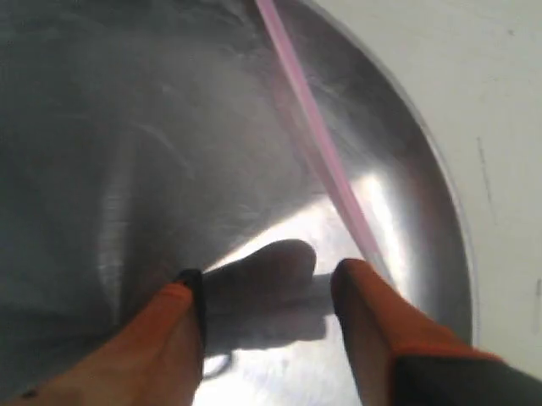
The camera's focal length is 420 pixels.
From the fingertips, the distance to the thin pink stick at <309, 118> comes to 2.8 inches.
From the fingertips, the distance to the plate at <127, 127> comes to 3.0 inches.
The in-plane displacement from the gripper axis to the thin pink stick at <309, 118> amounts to 0.6 inches to the right and 1.6 inches up.
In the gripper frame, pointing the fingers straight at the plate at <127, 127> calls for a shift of 1.9 inches to the left and 1.6 inches up.
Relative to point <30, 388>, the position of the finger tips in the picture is higher.
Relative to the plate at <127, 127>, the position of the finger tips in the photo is lower.
